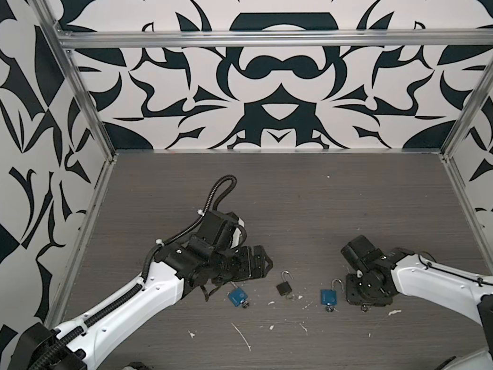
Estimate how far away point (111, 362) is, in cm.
46.8
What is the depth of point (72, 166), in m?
1.072
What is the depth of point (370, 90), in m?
1.108
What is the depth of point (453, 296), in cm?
54.0
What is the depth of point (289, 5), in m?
0.908
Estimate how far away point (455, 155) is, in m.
1.272
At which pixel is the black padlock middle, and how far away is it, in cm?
(284, 288), 92.6 cm
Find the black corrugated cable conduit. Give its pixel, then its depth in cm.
(220, 179), 66.0 cm
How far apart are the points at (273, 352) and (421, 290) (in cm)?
39.5
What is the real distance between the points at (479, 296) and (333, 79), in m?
0.766
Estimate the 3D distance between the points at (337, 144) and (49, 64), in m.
0.916
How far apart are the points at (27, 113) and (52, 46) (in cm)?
22.2
